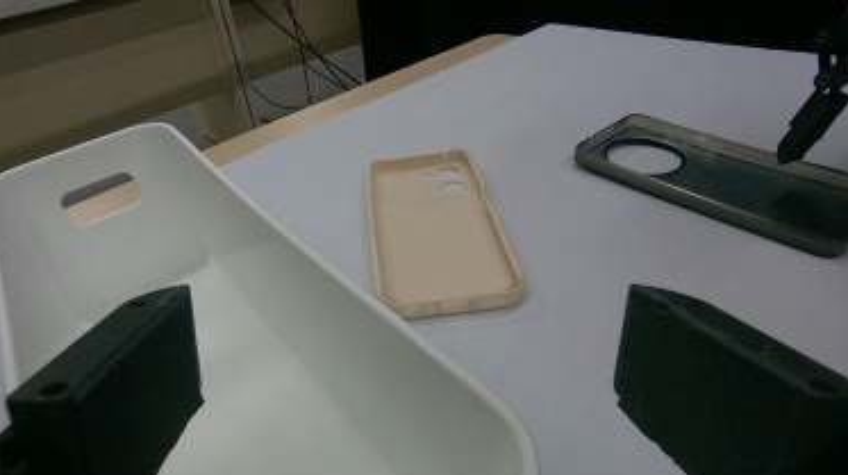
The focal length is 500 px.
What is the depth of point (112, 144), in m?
0.27
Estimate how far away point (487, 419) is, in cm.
11.8
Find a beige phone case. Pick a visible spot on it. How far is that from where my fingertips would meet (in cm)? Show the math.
Where the fingertips would meet: at (409, 306), depth ≈ 11.4 cm
Beige phone case: at (444, 260), depth ≈ 30.6 cm
Forward = object depth - fingertip depth = 30.6 - 11.4 = 19.2 cm
Right of the fingertips ≈ 3.8 cm
Down from the fingertips ≈ -1.6 cm
Distance = sqrt(forward^2 + right^2 + down^2) = sqrt(19.2^2 + 3.8^2 + (-1.6)^2) = 19.6 cm
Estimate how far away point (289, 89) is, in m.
1.95
